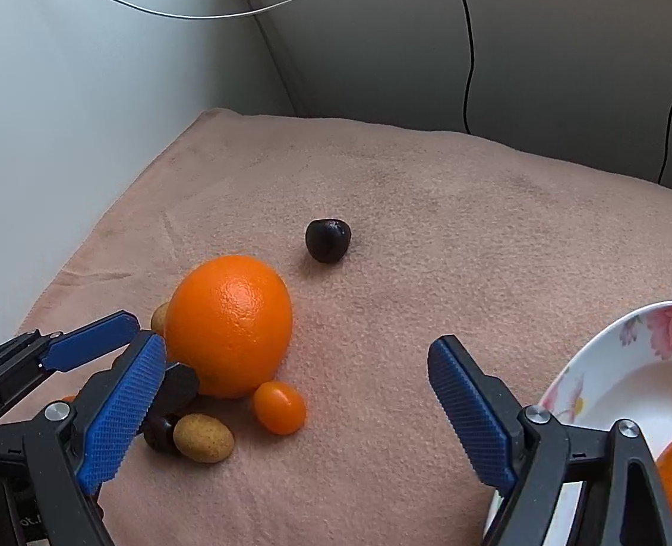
- the depth at point (x=501, y=376)? [cm] Leave out the unit.
= 15.9
- Depth to point (x=50, y=428), please. [cm] Leave out the unit.
= 5.8
- Tell me how far into the scene point (x=466, y=119) sits, measured from the camera. [cm] Leave out the unit.
= 36.8
